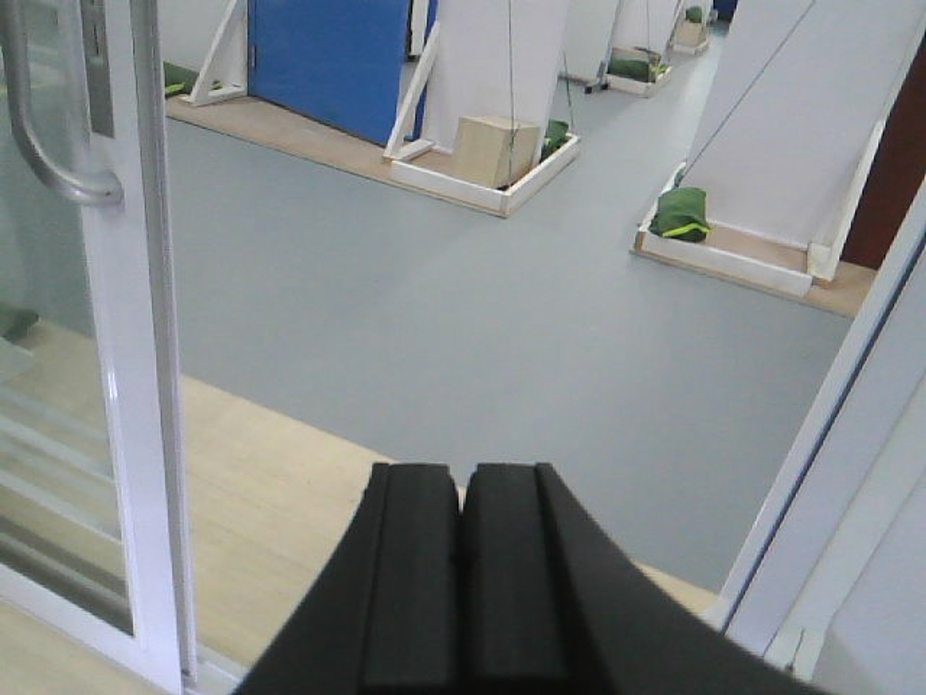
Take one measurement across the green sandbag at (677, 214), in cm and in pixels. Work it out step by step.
True span ≈ 18.4 cm
Edges: (656, 214), (705, 214)
Span in the image = 705 - 656 = 49 px
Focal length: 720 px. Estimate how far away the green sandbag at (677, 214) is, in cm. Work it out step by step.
Depth = focal length * true span / span in the image = 720 * 18.4 / 49 = 270.4 cm
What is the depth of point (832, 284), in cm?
272.0
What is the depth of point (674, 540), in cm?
144.5
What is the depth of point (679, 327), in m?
2.235
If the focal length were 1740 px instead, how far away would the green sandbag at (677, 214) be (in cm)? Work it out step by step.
Depth = focal length * true span / span in the image = 1740 * 18.4 / 49 = 653.4 cm
